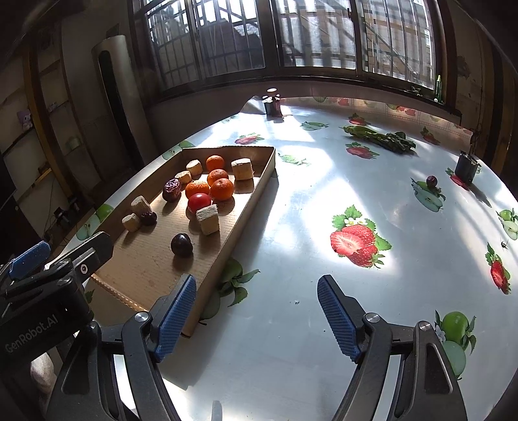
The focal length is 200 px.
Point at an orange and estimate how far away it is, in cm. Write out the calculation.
Pixel: (222, 189)
Opposite edges: (210, 189), (233, 189)
Size in the image = 233 - 210 = 23 px
Actual size ~ 3.3 cm
Depth = focal length * actual size / size in the image = 200 * 3.3 / 23 = 28.7 cm
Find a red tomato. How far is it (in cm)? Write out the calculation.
Pixel: (198, 200)
Opposite edges: (187, 207), (209, 196)
Size in the image = sqrt((209 - 187)**2 + (207 - 196)**2) = 25 px
Actual size ~ 3.2 cm
Depth = focal length * actual size / size in the image = 200 * 3.2 / 25 = 25.6 cm
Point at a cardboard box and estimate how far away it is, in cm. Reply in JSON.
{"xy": [142, 271], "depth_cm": 20.5}
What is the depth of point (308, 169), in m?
0.32
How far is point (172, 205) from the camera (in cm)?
29.0
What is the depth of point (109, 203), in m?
0.30
